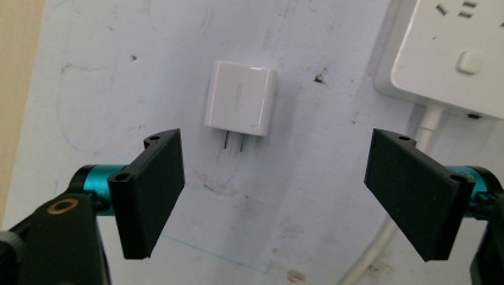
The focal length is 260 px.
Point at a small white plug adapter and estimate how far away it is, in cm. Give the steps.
Location: (240, 99)
Opposite edges: (235, 131), (245, 64)
Apparent span = sqrt((245 - 235)^2 + (131 - 64)^2) = 68 px
True span ≈ 5.0 cm
Distance from the camera = focal length * true span / apparent span = 260 * 5.0 / 68 = 19.1 cm
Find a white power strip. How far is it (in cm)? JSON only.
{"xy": [454, 50], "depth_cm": 16.0}
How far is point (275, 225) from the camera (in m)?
0.214
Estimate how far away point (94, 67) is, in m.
0.222
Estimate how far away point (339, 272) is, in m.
0.210
